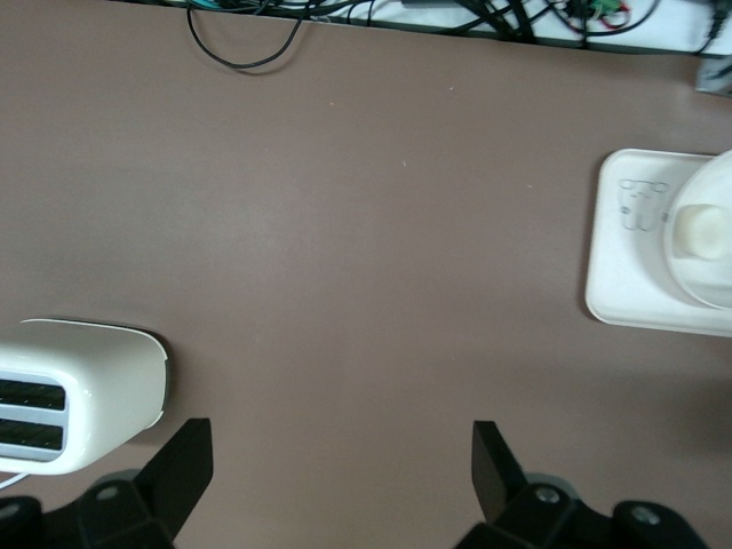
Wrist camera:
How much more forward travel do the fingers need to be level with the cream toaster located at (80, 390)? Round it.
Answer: ~27 cm
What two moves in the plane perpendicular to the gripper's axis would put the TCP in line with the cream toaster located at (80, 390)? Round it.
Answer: left by 28 cm and down by 7 cm
